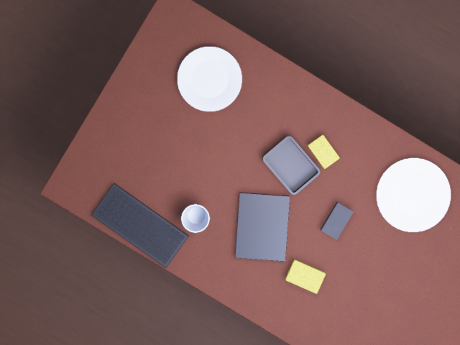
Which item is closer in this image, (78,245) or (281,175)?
(281,175)

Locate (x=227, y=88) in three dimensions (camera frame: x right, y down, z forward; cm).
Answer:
(-0.8, -27.5, 331.7)

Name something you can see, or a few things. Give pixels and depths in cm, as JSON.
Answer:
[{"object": "box", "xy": [262, 226], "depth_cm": 332.4}, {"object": "tray", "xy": [291, 164], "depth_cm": 333.3}]

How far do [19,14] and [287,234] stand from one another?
1.441 meters

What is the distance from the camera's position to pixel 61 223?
400.1 centimetres

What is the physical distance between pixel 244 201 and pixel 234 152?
165mm

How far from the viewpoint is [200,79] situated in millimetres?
3317

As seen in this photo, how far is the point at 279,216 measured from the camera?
3322mm

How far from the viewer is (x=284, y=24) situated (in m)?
3.960

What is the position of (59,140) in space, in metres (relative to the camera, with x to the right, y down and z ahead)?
(-0.667, -0.125, 3.983)

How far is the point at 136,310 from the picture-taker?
402.0 centimetres

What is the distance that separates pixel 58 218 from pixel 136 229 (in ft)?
2.504

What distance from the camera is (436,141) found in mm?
3986

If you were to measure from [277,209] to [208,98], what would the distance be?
1.396 ft

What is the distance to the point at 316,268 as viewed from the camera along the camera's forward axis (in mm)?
3350

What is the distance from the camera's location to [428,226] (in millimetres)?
3331

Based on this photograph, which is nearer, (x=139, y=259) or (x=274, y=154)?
(x=274, y=154)
